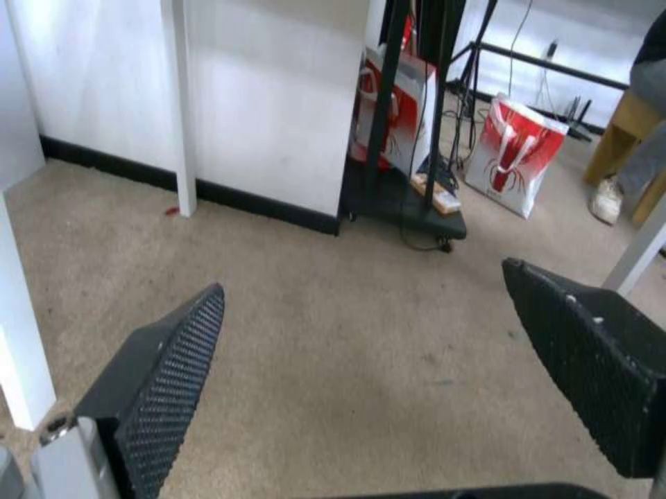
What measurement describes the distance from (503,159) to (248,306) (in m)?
1.151

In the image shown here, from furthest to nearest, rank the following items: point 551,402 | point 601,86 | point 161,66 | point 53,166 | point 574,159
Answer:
point 601,86 > point 574,159 > point 53,166 > point 161,66 > point 551,402

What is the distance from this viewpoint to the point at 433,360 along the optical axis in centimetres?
79.4

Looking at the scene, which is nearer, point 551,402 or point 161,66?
point 551,402

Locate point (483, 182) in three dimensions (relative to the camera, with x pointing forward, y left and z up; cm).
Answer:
(148.0, -65.8, 24.8)

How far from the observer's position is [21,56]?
0.882 m

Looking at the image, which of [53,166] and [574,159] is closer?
[53,166]

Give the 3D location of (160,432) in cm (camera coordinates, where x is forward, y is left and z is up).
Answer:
(8.0, 4.2, -3.2)

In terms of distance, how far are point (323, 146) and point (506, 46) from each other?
237.9 centimetres

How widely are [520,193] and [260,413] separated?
4.170 ft

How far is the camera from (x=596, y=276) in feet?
4.057

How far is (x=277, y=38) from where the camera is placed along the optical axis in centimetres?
82.2

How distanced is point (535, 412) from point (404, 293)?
36.6 centimetres

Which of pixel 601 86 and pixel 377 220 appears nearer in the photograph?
pixel 377 220

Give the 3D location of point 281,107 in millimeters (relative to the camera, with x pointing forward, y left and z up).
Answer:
(895, 143, 302)

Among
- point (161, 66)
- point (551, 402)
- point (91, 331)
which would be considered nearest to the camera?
point (91, 331)

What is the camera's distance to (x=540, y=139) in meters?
1.306

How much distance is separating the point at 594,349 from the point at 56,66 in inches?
48.31

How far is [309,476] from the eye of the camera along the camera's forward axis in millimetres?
560

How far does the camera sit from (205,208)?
3.281ft

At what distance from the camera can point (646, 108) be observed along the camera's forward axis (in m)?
1.641

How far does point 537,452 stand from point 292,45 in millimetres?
881

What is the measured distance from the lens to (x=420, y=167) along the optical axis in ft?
4.132
